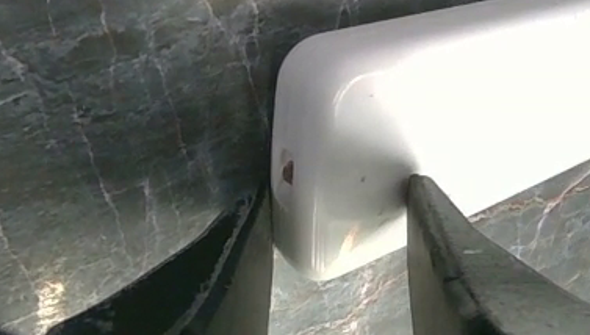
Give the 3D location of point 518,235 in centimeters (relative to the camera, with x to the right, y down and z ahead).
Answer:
(7.7, 2.3, 22.9)

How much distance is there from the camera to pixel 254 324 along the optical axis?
9.9 cm

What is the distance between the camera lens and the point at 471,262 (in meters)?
0.096

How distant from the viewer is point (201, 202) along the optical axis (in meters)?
0.147

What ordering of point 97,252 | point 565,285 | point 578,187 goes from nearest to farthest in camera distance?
point 97,252 → point 578,187 → point 565,285

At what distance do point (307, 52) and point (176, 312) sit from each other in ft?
0.205

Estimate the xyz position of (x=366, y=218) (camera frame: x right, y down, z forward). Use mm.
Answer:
(16, 11, 145)

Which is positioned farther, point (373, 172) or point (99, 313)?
point (373, 172)

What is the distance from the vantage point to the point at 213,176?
0.145 meters

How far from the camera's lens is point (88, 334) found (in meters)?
0.074

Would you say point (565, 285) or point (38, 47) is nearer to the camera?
point (38, 47)

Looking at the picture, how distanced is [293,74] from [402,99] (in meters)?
0.023

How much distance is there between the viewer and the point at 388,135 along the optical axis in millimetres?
136

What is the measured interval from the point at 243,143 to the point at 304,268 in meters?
0.029

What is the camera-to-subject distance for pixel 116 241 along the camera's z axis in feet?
0.459

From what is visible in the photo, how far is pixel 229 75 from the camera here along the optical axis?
0.439ft

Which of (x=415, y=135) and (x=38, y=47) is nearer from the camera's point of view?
(x=38, y=47)

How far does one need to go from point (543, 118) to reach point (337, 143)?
0.227ft

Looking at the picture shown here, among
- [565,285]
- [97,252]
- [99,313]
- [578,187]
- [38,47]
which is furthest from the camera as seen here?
[565,285]

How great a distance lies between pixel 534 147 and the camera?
0.568 feet

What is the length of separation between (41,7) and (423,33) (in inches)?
2.79

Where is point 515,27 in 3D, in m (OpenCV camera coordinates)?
(0.049, -0.031, 0.146)

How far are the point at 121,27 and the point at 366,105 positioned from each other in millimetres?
47
